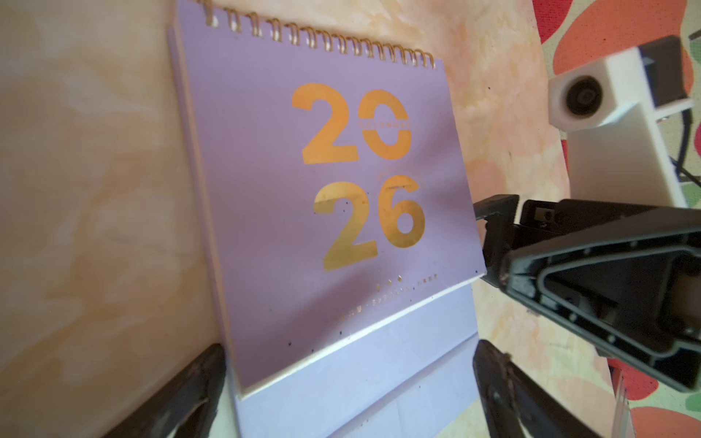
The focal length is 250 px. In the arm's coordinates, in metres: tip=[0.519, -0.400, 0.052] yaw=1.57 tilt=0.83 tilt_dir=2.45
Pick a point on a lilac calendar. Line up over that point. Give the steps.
Lilac calendar: pixel (341, 238)
Where the gripper would land: (328, 342)
Error right in the image ≈ 0.005 m
Error up in the image ≈ 0.042 m
Image right, in the arm's axes = (cos(yaw), sin(yaw)) = (cos(1.57), sin(1.57)) = (0.001, 1.000)
Image up, in the arm's axes = (-sin(yaw), cos(yaw)) = (-1.000, 0.001)
Move = error right × image right + error up × image up = 0.005 × (0.001, 1.000) + 0.042 × (-1.000, 0.001) = (-0.042, 0.005) m
Target = tip + move = (0.519, -0.400) + (-0.042, 0.005) = (0.477, -0.395) m
Length of the move = √((-0.042)² + 0.005²) = 0.042 m
Lined up already (within 0.02 m)? 0.042 ≥ 0.02, so no
